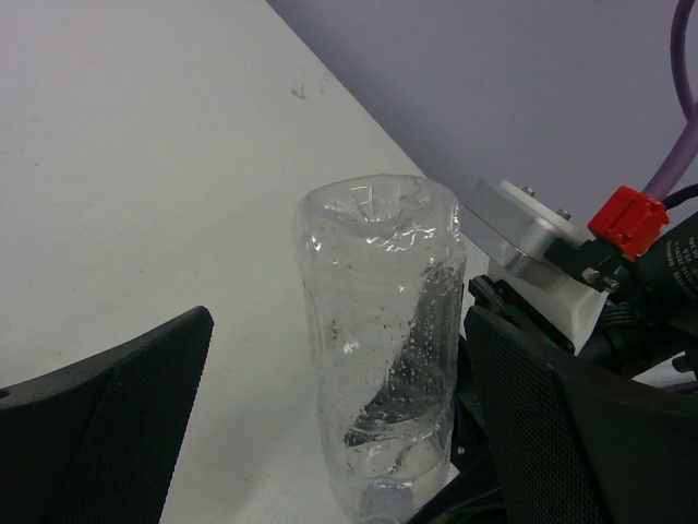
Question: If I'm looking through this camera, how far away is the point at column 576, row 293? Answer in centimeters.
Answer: 17.2 centimeters

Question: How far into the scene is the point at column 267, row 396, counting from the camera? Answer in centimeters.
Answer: 43.2 centimeters

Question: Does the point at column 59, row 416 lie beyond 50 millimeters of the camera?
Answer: yes

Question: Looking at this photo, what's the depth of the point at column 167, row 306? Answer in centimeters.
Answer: 42.2 centimeters

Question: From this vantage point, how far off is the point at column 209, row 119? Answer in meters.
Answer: 0.546 meters

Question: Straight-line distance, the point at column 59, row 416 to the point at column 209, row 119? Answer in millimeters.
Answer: 537 millimeters

